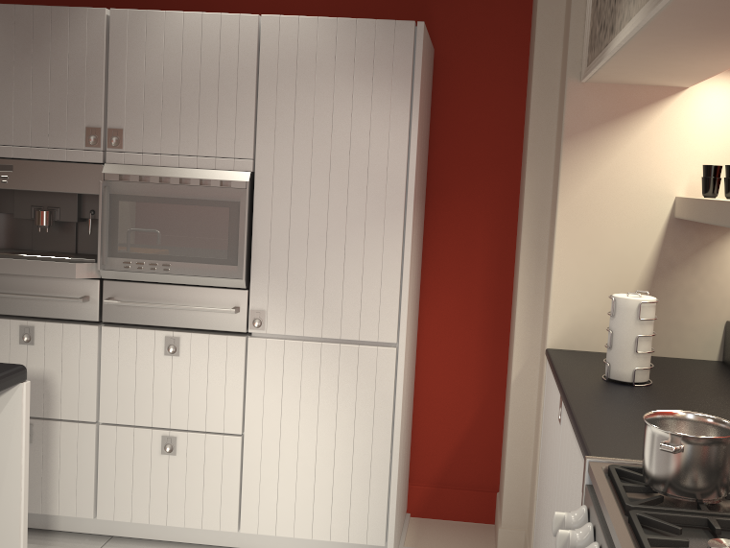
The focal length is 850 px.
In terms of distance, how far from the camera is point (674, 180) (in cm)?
326

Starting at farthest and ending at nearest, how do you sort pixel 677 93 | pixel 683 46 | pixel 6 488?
pixel 677 93
pixel 6 488
pixel 683 46

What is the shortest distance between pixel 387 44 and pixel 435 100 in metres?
0.77

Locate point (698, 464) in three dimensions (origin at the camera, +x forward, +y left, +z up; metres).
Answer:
(1.74, -0.69, -0.39)

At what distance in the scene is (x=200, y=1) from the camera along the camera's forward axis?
163 inches

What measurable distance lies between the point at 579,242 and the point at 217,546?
2.05 m

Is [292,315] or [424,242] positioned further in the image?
[424,242]

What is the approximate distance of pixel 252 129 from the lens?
3.43 meters

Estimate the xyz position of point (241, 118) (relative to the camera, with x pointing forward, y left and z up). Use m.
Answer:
(3.43, 0.50, 0.62)

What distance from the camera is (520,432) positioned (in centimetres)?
372

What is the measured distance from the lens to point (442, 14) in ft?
13.1

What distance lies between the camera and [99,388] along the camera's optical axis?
12.0ft

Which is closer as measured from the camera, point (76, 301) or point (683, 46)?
point (683, 46)

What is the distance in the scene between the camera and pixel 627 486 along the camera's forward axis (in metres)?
1.85

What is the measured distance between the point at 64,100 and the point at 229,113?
691 millimetres

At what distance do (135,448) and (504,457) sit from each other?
1.63 meters

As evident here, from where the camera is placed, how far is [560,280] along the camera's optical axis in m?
3.36

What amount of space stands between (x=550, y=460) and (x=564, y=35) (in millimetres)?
1711

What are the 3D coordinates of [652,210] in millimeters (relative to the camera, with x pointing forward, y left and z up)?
(3280, -1128, 248)

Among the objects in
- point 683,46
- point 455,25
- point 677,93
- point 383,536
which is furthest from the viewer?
point 455,25

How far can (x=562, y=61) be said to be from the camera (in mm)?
3474

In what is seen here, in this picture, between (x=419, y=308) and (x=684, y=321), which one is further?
(x=419, y=308)

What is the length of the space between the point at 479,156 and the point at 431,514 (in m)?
1.78
